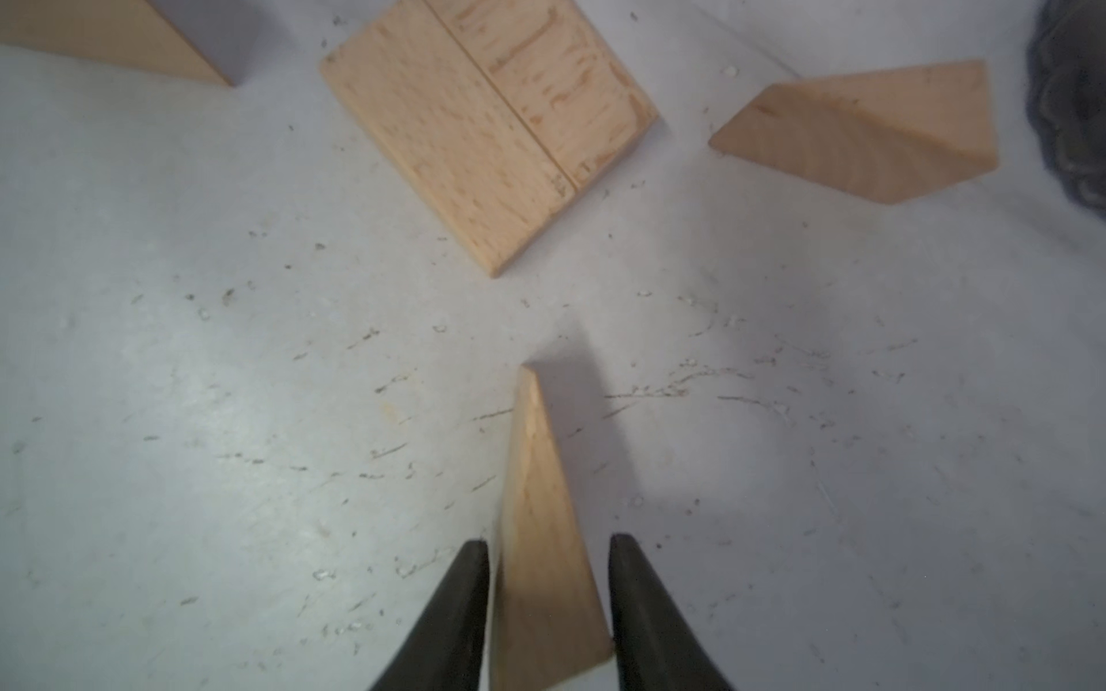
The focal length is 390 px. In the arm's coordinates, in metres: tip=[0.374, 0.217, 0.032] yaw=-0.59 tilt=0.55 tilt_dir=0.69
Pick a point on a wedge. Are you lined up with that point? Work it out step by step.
Wedge: pixel (534, 467)
Spot straight below the gripper: (549, 560)
Gap right in the image ~ -0.005 m
Gap up in the image ~ 0.024 m
Image right, in the arm's axes = (cos(yaw), sin(yaw)) = (cos(-0.59), sin(-0.59)) = (0.831, -0.556)
Image up, in the arm's axes = (-sin(yaw), cos(yaw)) = (0.556, 0.831)
Move = gap right * image right + gap up * image up = -0.005 * (0.831, -0.556) + 0.024 * (0.556, 0.831) = (0.009, 0.023) m
Goal = tip + move = (0.374, 0.217) + (0.009, 0.023) = (0.383, 0.240) m
Length of the move = sqrt(0.009**2 + 0.023**2) = 0.025 m
Lined up (within 0.02 m)? 0.025 >= 0.02, so no
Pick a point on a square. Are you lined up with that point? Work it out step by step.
Square: pixel (485, 119)
Spot straight below the gripper: (549, 560)
Gap right in the image ~ -0.017 m
Gap up in the image ~ 0.102 m
Image right, in the arm's axes = (cos(yaw), sin(yaw)) = (cos(-0.59), sin(-0.59)) = (0.831, -0.556)
Image up, in the arm's axes = (-sin(yaw), cos(yaw)) = (0.556, 0.831)
Move = gap right * image right + gap up * image up = -0.017 * (0.831, -0.556) + 0.102 * (0.556, 0.831) = (0.043, 0.094) m
Goal = tip + move = (0.374, 0.217) + (0.043, 0.094) = (0.417, 0.311) m
Length of the move = sqrt(0.043**2 + 0.094**2) = 0.103 m
Lined up (within 0.02 m)? 0.103 >= 0.02, so no
